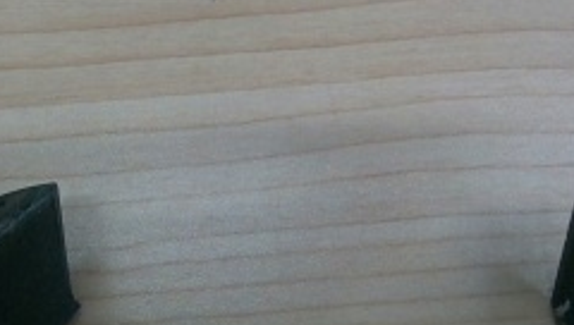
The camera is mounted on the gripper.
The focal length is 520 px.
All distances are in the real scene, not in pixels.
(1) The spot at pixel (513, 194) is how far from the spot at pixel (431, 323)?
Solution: 3.4 cm
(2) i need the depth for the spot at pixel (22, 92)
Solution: 11.6 cm
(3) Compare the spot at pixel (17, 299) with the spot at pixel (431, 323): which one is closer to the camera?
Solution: The spot at pixel (17, 299)
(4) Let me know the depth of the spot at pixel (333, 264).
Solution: 10.1 cm
